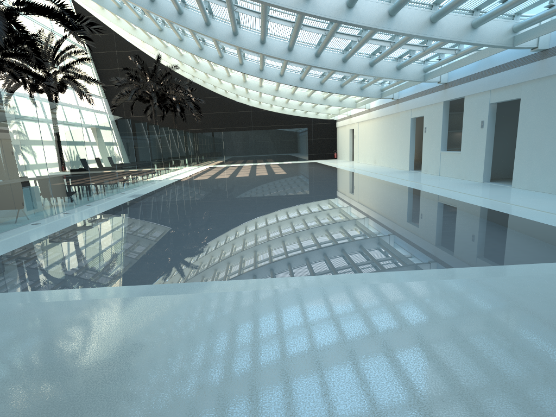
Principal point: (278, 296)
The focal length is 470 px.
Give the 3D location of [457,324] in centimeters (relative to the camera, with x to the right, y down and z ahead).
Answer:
(138, 22, 363)

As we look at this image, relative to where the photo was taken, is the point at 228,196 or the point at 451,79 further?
the point at 451,79

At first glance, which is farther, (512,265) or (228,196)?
(228,196)

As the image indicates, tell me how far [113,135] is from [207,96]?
25.3m

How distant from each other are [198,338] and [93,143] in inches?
513

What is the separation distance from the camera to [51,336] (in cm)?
379

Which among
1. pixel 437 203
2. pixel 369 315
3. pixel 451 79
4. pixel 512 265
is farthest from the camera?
pixel 451 79

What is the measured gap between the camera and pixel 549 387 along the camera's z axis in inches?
105

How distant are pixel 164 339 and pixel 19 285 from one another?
289 centimetres

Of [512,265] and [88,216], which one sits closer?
[512,265]

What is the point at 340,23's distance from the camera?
10.7 m

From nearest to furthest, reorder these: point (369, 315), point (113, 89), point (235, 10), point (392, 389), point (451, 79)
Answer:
point (392, 389), point (369, 315), point (235, 10), point (451, 79), point (113, 89)

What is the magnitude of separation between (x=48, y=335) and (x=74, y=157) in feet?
35.1

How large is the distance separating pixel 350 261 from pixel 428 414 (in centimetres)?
356

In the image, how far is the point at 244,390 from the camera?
2801 millimetres

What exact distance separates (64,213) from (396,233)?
27.4 ft

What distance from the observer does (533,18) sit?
32.6ft

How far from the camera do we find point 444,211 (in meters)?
9.52

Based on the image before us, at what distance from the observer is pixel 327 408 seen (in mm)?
2569

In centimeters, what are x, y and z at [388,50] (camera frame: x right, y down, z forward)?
(328, -730, 1403)

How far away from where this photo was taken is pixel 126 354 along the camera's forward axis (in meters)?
3.38

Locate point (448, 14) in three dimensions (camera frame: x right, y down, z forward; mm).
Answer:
(3831, -6332, 10621)

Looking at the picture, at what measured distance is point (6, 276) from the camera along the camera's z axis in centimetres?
599
